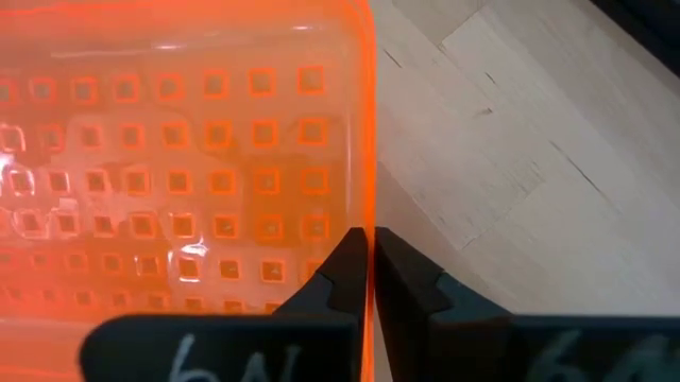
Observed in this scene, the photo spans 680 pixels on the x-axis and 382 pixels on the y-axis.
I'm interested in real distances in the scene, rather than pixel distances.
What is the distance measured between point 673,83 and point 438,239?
0.101 meters

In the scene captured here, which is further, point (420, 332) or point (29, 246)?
point (29, 246)

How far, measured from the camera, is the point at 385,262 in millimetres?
89

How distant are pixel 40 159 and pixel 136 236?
0.056 meters

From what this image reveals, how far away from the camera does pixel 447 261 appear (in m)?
0.131

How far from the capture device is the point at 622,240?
4.80 inches

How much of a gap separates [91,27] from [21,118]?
0.167 feet

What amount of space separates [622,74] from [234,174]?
0.502ft

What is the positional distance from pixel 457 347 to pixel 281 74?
0.394ft

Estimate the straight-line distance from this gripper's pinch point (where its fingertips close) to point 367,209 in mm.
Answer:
28

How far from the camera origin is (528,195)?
129 mm

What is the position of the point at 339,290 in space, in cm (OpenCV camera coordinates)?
(0.0, 2.0, 6.8)

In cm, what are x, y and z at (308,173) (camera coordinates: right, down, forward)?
(-1.1, -0.7, 13.6)

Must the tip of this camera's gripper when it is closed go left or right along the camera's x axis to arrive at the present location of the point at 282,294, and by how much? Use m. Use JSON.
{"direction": "left", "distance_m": 0.032}

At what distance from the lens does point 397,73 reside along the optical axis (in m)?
0.142

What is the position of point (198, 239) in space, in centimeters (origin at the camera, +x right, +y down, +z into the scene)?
(-5.7, 2.0, 14.1)

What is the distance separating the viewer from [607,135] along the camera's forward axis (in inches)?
4.96

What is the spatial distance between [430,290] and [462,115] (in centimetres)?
8.9

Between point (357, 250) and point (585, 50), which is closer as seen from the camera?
point (357, 250)

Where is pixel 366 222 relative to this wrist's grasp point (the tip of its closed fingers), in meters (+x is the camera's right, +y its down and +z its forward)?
(0.001, -0.006, 0.025)

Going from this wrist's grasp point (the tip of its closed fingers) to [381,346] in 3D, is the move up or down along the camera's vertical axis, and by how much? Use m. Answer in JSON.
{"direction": "down", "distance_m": 0.041}

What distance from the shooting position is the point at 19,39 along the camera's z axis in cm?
15.5

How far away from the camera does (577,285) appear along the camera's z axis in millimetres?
123

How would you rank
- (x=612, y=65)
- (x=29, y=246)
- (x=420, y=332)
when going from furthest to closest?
1. (x=29, y=246)
2. (x=612, y=65)
3. (x=420, y=332)

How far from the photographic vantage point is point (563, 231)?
12.5cm

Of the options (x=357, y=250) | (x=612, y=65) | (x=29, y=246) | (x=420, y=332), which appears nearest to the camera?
(x=420, y=332)
